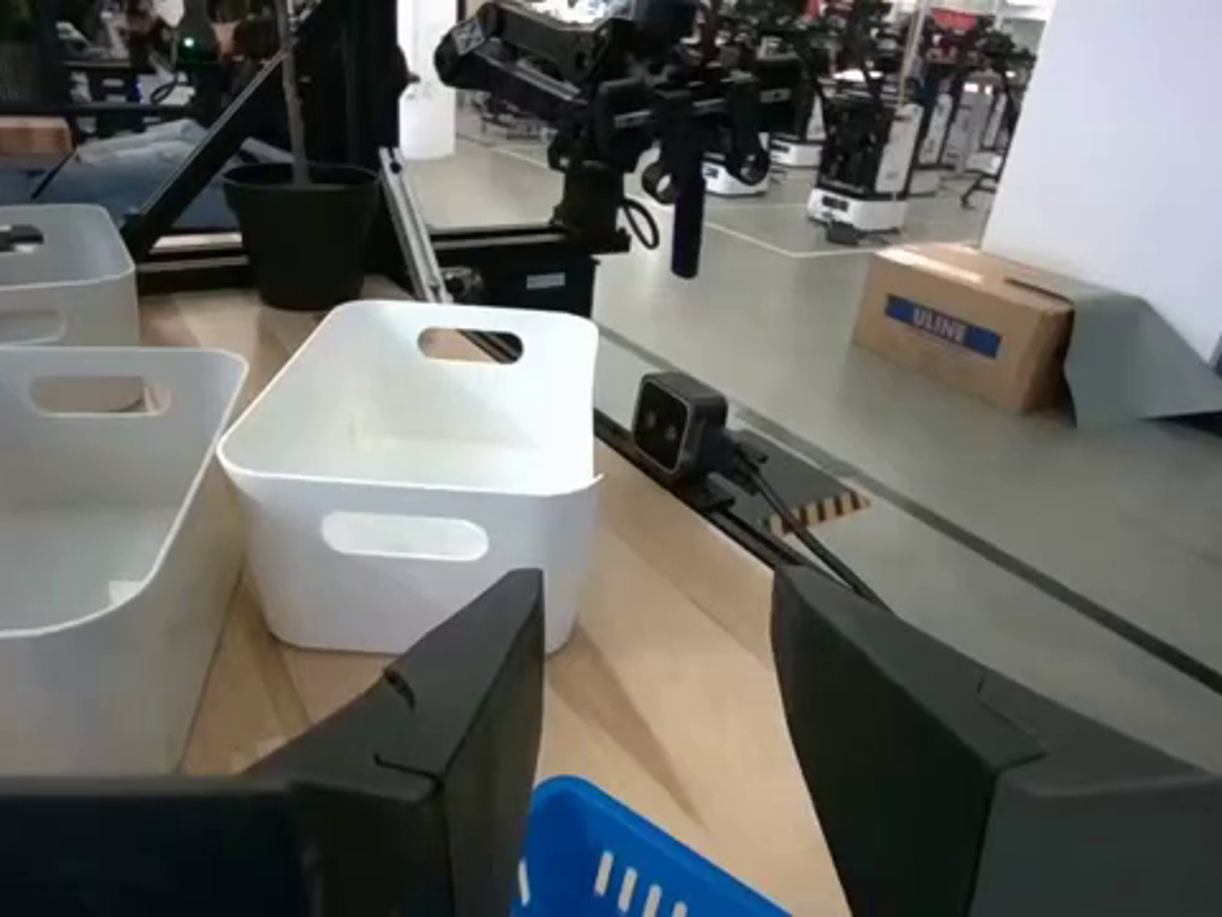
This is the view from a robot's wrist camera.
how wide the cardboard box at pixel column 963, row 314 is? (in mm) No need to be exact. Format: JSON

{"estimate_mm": 475}

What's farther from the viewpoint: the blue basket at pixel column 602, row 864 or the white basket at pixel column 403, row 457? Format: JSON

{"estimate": "white basket"}

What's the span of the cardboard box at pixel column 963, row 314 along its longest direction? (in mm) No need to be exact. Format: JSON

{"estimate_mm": 703}

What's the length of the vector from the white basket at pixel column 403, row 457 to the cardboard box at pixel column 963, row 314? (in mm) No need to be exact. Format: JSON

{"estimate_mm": 2674}

